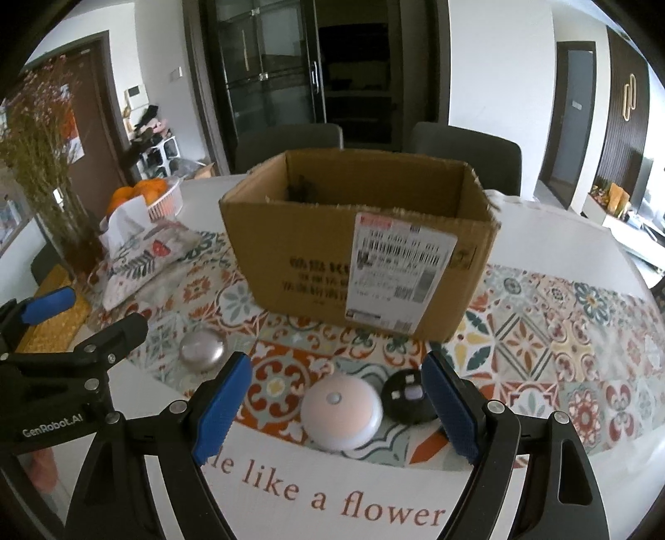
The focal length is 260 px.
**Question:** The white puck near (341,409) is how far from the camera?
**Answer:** 0.194 metres

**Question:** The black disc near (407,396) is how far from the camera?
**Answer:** 0.203 metres

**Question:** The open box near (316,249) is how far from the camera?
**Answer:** 0.205 metres

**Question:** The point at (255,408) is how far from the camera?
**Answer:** 0.228 metres

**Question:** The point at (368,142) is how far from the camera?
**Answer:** 2.880 metres

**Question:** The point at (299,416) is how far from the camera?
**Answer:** 0.222 metres

